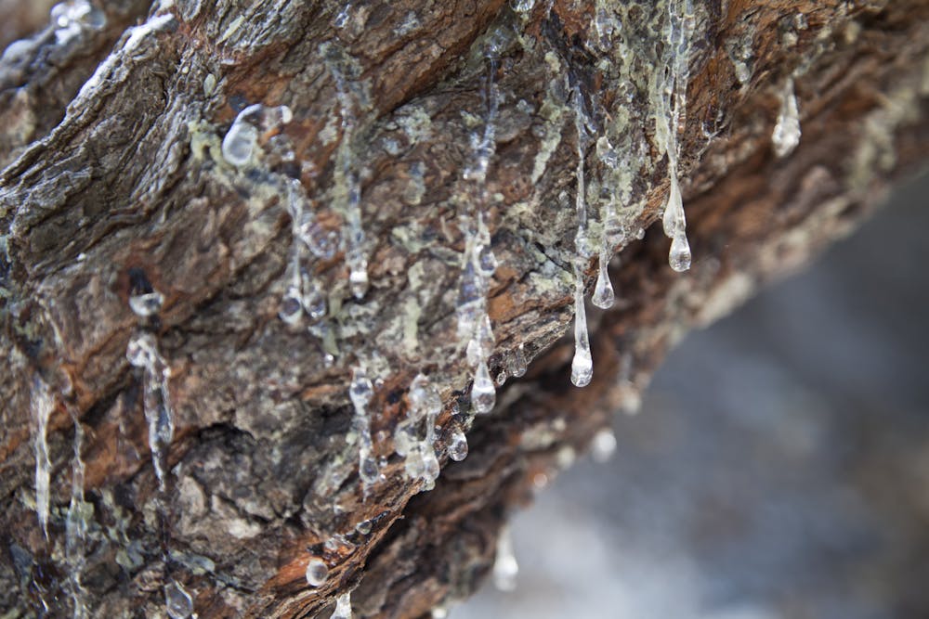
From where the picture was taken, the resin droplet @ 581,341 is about 30.3cm away.
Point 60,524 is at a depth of 28.2cm.
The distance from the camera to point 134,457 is 27.8cm.
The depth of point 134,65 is 29.2cm.
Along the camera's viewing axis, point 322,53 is 27.5cm out.
